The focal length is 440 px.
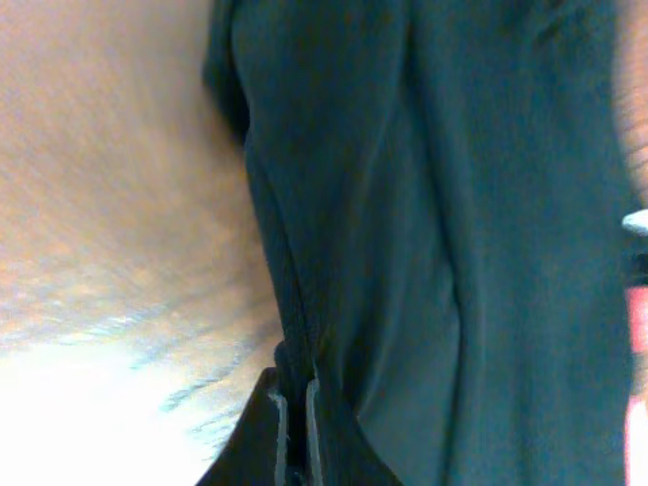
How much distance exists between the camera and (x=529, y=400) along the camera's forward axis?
256 millimetres

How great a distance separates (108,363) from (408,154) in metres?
0.184

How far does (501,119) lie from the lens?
25.1 centimetres

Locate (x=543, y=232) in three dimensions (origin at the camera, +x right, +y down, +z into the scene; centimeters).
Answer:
(12.5, -0.6, 25.8)

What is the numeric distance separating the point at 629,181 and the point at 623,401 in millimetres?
134

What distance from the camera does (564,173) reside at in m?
0.265

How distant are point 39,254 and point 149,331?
0.198 ft

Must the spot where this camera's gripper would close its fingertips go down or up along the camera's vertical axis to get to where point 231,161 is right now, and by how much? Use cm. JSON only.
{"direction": "up", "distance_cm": 7.5}

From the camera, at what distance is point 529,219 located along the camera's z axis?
25.7cm

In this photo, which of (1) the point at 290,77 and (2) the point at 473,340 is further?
(2) the point at 473,340

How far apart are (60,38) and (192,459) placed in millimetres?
209

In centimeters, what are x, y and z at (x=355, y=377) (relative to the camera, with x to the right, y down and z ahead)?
(1.6, 6.9, 22.6)

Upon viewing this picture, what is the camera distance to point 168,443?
0.687 feet

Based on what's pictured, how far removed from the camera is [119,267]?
0.655 feet

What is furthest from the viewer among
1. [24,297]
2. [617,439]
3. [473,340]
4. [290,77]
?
[617,439]

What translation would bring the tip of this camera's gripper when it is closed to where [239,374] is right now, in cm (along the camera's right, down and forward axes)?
(-3.6, 3.2, 12.4)

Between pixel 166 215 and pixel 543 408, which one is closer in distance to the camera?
pixel 166 215

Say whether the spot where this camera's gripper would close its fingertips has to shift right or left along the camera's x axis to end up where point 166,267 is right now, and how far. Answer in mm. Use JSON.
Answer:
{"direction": "left", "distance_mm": 69}

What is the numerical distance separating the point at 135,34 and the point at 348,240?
142 millimetres

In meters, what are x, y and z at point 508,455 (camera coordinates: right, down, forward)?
(0.104, 0.121, 0.255)

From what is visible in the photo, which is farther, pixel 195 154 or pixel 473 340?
pixel 473 340

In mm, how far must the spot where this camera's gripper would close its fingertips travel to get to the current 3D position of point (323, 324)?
125

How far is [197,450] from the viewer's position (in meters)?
0.214

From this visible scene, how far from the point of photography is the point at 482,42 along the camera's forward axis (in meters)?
0.247

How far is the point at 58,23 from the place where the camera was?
187 millimetres

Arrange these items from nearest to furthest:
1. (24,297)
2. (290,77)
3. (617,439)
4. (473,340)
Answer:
(24,297), (290,77), (473,340), (617,439)

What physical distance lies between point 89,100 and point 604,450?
341 millimetres
